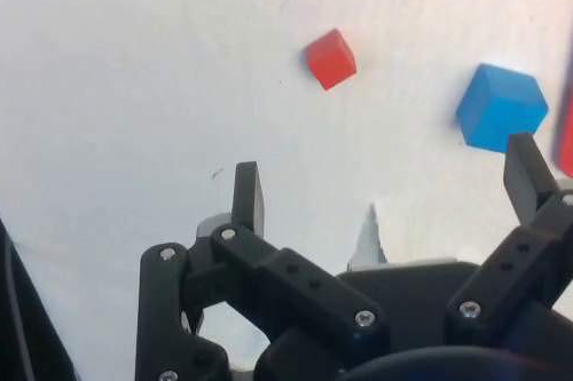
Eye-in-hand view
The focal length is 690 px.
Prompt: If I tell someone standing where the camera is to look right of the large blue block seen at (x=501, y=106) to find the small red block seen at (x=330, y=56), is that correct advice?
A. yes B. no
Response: B

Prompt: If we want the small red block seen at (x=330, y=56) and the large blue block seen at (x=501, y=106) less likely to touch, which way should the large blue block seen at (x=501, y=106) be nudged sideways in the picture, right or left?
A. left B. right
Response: B

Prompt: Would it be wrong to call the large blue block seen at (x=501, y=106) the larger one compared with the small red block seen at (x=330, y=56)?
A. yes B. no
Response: B

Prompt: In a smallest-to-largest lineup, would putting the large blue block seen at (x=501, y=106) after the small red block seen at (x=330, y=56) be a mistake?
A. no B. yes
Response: A

